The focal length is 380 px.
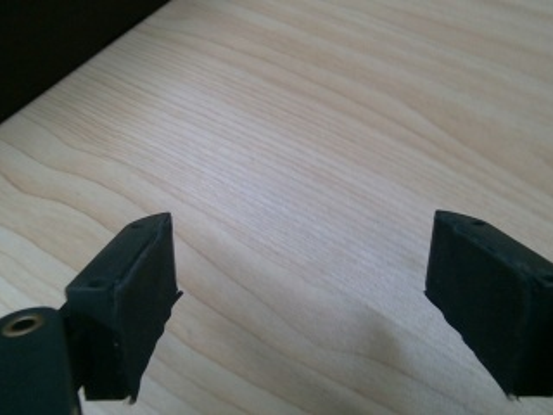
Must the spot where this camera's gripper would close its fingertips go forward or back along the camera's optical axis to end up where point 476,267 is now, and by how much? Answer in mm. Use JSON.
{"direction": "back", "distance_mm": 33}

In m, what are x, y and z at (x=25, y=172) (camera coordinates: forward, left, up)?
(0.156, 0.107, 0.015)

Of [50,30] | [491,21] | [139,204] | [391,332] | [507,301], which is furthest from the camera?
[491,21]

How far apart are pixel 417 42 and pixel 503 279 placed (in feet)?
0.530

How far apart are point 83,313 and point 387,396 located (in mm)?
92

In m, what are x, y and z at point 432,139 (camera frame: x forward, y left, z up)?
(0.163, -0.067, 0.029)

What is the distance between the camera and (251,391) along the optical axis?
114 millimetres

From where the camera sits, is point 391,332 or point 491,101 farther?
point 491,101

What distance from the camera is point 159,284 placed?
0.274ft

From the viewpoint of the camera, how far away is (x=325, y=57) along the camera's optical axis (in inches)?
7.50

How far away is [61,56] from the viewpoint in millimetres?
178

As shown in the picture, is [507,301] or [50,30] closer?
[507,301]

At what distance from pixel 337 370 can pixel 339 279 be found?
0.030 m

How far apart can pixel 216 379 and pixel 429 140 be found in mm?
127

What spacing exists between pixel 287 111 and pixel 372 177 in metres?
0.050

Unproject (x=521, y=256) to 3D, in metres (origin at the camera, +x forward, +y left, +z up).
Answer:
(0.073, -0.047, -0.009)

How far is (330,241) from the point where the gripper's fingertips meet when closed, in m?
0.030

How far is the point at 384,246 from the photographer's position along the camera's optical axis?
5.42 inches

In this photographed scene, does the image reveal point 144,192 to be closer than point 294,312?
No

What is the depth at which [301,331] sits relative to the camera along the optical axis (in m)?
0.123

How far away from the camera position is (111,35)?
0.196m

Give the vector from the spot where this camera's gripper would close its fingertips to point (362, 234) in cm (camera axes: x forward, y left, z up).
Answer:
(2.8, -2.5, -0.1)

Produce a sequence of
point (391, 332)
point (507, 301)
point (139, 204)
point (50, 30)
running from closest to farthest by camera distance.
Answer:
1. point (507, 301)
2. point (391, 332)
3. point (139, 204)
4. point (50, 30)

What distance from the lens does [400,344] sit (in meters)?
0.120

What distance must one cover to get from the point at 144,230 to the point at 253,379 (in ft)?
0.200

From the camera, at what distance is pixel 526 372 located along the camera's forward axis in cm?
6.9

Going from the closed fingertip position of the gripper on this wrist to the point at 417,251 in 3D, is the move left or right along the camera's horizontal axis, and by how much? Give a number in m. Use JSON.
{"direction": "right", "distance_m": 0.044}
